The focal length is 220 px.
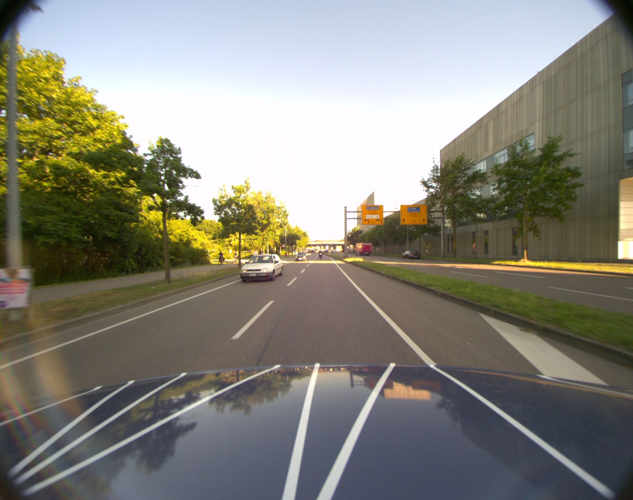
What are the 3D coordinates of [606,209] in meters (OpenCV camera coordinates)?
(25.78, -3.85, 19.81)

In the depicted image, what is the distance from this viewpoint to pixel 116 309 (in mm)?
6260

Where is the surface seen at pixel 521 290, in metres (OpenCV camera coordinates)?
(7.70, 1.44, 8.41)

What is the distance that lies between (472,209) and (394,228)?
23.2 m

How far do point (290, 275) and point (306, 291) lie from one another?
19.3 feet

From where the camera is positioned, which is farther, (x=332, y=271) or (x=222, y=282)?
(x=332, y=271)

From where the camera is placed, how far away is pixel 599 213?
20.3 metres

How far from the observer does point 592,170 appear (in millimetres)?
20835

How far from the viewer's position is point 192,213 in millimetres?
12009

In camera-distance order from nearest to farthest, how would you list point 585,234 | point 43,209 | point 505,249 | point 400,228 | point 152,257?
point 43,209 < point 152,257 < point 585,234 < point 505,249 < point 400,228

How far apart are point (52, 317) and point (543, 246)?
125 ft

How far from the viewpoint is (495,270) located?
1743 cm

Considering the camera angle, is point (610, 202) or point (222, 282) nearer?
point (222, 282)

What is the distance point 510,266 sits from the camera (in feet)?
66.5

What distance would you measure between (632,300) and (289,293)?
11.0 metres

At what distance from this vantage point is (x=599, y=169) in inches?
797

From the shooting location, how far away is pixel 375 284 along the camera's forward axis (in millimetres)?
10284

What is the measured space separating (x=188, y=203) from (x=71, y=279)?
10594 mm

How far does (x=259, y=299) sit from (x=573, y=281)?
15.4 meters

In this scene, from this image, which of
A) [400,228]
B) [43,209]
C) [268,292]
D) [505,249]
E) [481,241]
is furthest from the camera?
[400,228]

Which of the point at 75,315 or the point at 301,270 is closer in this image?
the point at 75,315

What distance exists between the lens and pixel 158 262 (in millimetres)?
19381

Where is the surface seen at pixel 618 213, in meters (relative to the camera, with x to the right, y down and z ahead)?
(25.76, -3.30, 19.05)
